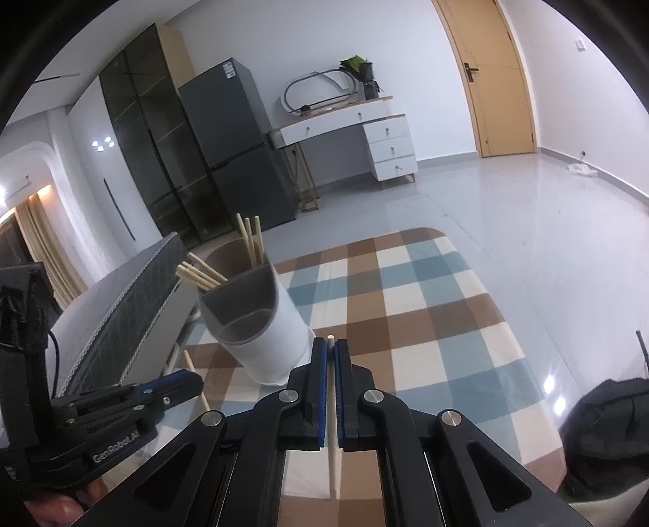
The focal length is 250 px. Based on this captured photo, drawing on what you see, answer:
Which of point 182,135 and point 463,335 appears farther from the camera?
point 182,135

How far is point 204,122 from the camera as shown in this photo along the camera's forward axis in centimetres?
137.1

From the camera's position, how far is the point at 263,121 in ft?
5.34

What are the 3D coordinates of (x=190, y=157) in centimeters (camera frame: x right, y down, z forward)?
(-112.6, -99.9, 159.6)

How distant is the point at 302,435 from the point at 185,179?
2229 millimetres

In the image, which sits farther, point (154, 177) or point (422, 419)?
point (154, 177)

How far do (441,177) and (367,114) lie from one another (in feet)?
2.62

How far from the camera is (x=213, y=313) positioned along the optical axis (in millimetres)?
306

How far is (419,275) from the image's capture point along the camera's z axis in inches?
16.48

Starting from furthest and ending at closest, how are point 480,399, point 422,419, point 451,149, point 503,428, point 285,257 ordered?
point 451,149
point 285,257
point 480,399
point 503,428
point 422,419

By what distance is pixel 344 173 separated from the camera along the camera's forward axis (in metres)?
2.21

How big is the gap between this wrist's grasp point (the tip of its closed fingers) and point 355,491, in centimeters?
18.5

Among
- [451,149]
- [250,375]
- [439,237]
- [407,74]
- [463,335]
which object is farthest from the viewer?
[451,149]

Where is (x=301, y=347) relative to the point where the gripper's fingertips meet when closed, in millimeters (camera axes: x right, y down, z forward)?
(-40, 50, 189)

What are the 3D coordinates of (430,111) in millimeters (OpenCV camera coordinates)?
(929, -1586, 1803)

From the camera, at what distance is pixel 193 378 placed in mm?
156

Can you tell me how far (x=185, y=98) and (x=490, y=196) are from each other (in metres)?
2.26

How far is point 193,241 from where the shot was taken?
6.774ft

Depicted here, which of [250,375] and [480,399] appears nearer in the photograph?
[480,399]

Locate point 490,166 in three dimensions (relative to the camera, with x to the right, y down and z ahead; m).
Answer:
(1.471, -1.065, 1.780)

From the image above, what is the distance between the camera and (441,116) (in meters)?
1.83

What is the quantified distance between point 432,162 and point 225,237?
2.06 metres

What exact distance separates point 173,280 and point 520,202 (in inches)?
77.39

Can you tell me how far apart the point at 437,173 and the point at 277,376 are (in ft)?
7.09

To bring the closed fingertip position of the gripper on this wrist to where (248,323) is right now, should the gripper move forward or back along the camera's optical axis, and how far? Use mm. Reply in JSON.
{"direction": "forward", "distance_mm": 154}

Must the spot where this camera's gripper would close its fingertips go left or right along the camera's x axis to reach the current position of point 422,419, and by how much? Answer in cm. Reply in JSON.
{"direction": "right", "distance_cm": 2.7}

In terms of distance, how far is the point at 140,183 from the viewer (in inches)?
65.30
